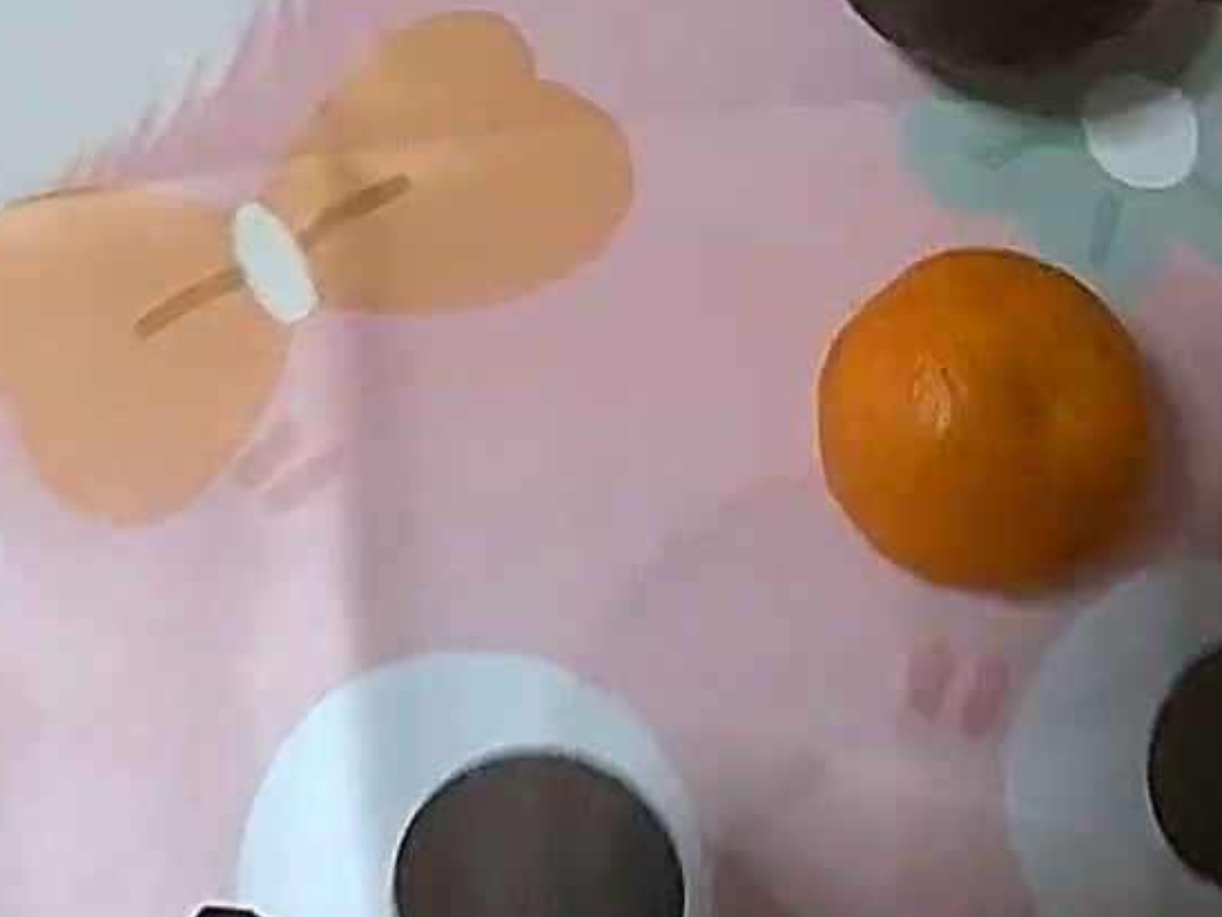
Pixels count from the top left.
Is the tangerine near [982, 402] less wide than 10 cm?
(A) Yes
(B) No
(A) Yes
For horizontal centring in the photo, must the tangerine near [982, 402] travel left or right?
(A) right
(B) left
(B) left
